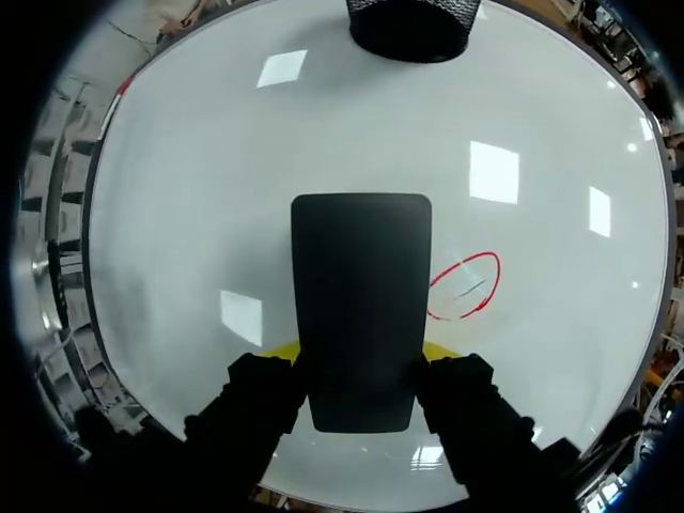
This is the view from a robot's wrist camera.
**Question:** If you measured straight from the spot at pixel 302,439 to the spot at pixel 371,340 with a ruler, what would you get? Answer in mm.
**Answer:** Roughly 132 mm in a straight line.

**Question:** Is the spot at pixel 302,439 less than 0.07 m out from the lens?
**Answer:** No.

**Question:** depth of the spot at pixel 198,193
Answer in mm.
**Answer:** Looks like 122 mm.

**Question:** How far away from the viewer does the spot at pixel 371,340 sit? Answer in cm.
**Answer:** Somewhere near 8.2 cm.

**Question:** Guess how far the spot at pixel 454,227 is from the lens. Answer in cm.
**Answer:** Estimated at 10.3 cm.

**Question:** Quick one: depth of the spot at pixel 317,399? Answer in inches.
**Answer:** I'd say 3.5 in.

